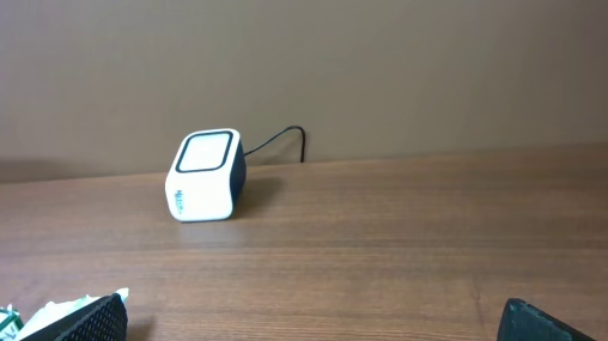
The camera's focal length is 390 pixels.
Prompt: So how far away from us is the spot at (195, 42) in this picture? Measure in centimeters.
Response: approximately 59.4 centimeters

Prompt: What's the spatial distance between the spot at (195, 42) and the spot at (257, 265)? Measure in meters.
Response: approximately 0.363 meters

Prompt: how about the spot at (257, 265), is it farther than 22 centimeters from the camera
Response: yes

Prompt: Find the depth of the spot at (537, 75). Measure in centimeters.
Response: approximately 53.0 centimeters

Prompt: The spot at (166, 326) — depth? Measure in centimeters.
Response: approximately 35.4 centimeters

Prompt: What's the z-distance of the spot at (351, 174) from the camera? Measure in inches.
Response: approximately 22.7 inches

